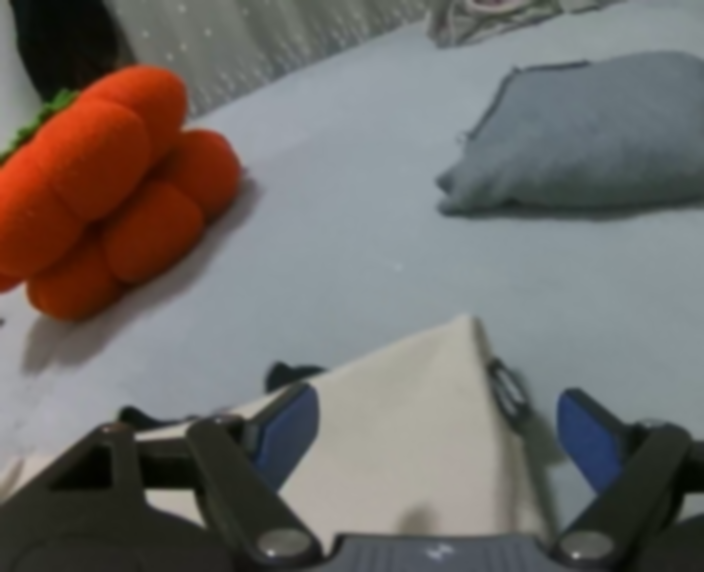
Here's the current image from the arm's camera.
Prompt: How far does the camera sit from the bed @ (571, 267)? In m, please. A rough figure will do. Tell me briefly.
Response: About 0.28 m.

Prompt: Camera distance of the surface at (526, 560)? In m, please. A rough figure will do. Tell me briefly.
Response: Estimated at 0.05 m.

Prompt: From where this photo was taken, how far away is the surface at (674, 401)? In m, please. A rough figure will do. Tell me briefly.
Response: Close to 0.19 m.

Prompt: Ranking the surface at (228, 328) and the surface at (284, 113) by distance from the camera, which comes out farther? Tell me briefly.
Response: The surface at (284, 113) is deeper.

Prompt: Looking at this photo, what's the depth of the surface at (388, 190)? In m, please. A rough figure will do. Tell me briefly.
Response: That's 0.47 m.

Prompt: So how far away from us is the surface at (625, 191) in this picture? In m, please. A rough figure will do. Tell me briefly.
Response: Around 0.29 m.

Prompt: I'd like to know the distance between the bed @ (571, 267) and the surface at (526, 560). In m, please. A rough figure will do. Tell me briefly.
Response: Roughly 0.26 m in a straight line.

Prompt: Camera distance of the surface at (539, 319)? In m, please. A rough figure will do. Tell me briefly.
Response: Roughly 0.26 m.

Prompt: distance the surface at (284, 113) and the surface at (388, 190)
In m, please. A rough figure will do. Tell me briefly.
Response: Estimated: 0.60 m.

